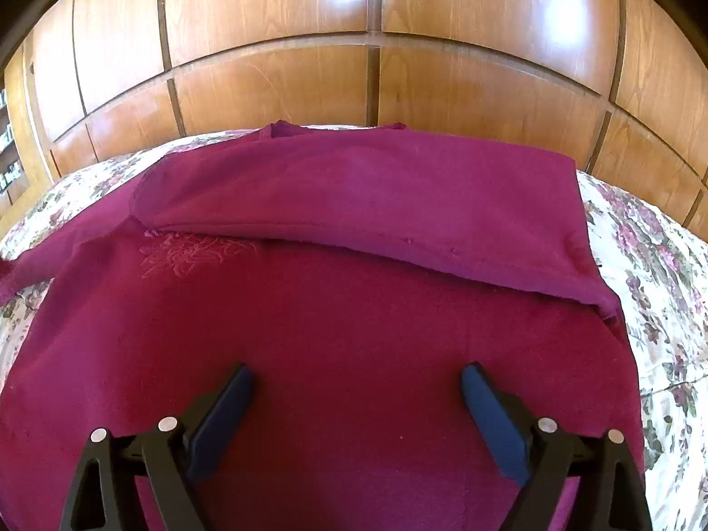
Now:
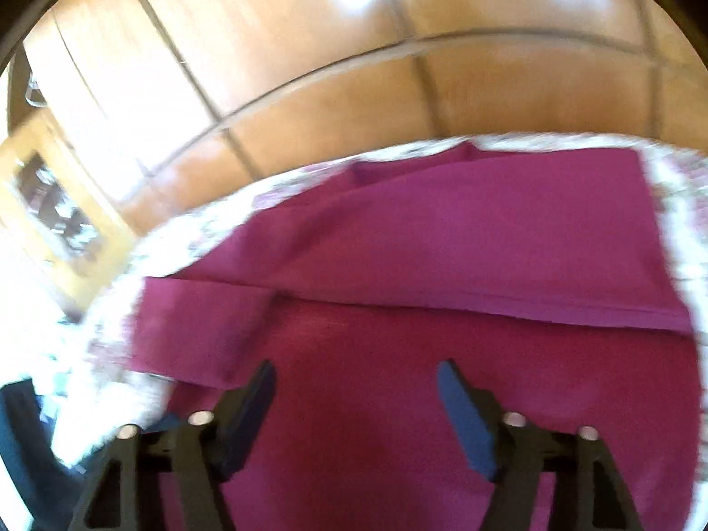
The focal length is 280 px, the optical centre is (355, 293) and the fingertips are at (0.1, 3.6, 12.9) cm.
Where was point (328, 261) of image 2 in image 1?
[231, 197]
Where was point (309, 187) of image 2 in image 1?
[230, 141]
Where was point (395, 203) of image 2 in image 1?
[311, 151]
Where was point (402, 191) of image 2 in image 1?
[320, 142]
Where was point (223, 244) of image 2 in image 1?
[127, 183]
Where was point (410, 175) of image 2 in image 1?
[331, 135]
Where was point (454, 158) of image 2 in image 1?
[381, 129]
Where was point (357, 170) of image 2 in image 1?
[281, 130]
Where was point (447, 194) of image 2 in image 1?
[366, 150]
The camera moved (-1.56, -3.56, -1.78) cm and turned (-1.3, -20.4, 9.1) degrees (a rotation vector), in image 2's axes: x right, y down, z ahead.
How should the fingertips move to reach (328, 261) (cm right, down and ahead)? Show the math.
Same point in image 1: (231, 197)
Lens distortion: too large to triangulate
Depth by eye ≈ 21.9 cm
Right of the camera = (x - centre x) · depth / focal length = (328 - 355) · 21.9 / 280 = -2.1 cm
Down from the camera = (y - centre y) · depth / focal length = (261 - 293) · 21.9 / 280 = -2.5 cm
From the fingertips = (right, down, depth) - fingertips = (-2.1, -2.5, 21.9) - (0.1, 3.6, 12.9) = (-2.2, -6.1, 9.0) cm
Is that point where the fingertips would close? no
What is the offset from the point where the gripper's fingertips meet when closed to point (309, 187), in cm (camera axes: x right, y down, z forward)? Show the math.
Same point in image 1: (230, 141)
Lens distortion: too large to triangulate
Depth by eye ≈ 32.4 cm
Right of the camera ≈ -5.7 cm
Down from the camera ≈ -13.1 cm
From the fingertips = (right, down, depth) - fingertips = (-5.7, -13.1, 32.4) - (0.1, 3.6, 12.9) = (-5.8, -16.7, 19.5) cm
Is that point where the fingertips would close? no
